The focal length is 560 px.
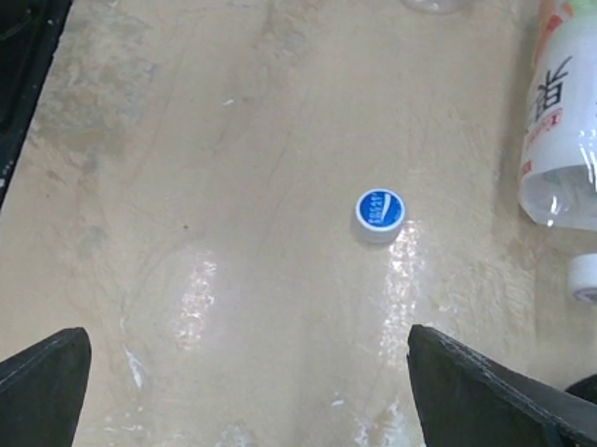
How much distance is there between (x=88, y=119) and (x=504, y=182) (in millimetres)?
284

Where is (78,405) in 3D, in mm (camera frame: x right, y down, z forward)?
(-57, 47, 135)

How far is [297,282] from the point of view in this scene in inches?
13.16

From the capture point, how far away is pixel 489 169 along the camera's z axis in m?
0.364

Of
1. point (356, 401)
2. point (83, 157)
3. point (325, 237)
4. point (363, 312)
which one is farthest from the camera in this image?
point (83, 157)

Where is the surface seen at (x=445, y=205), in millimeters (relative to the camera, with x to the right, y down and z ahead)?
(90, -11, 354)

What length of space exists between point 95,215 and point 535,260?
10.83 inches

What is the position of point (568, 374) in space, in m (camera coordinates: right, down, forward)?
(0.146, 0.082, 0.307)

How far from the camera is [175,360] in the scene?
0.315 meters

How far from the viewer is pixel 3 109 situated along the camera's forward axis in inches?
15.16

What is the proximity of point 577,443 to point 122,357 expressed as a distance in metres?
0.286

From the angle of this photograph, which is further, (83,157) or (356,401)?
(83,157)

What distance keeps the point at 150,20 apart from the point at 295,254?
0.226 metres

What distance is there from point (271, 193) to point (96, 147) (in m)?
0.129

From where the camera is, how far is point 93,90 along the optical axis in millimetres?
403

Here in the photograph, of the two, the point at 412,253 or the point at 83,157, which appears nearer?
the point at 412,253

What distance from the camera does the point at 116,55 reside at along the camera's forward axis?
16.43 inches

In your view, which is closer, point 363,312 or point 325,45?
point 363,312

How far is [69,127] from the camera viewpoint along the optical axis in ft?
1.278

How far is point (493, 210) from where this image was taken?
0.352 metres

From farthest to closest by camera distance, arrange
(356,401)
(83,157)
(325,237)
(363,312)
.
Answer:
(83,157) > (325,237) > (363,312) > (356,401)

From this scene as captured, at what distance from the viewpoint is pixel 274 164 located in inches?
14.61

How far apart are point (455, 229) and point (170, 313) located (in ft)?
0.592
